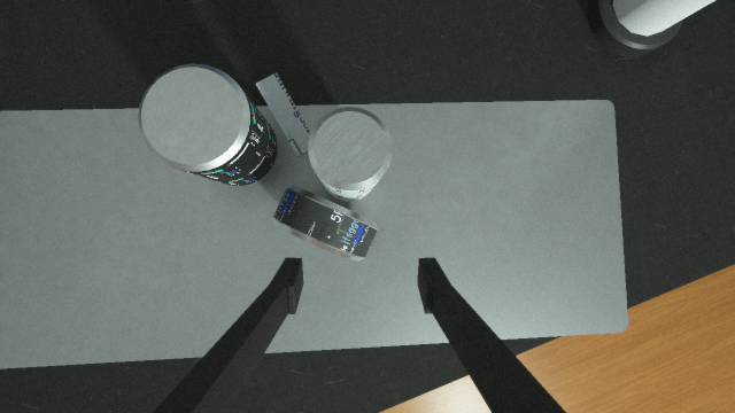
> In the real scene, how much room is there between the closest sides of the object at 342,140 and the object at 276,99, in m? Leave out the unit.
0.014
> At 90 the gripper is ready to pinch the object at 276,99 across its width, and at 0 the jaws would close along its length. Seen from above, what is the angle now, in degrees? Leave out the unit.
60
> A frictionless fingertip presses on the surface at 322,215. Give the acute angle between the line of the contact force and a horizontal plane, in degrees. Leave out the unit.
85
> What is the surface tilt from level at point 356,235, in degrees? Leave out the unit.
40
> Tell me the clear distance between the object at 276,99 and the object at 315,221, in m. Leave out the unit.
0.039
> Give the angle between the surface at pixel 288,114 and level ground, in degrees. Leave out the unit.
0
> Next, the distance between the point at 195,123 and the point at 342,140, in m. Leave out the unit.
0.102
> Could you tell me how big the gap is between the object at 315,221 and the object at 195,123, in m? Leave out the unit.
0.030
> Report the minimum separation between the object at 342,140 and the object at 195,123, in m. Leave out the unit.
0.044
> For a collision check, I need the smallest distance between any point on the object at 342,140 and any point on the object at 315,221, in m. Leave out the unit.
0.007
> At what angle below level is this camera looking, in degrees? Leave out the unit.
86
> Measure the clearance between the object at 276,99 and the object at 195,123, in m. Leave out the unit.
0.007
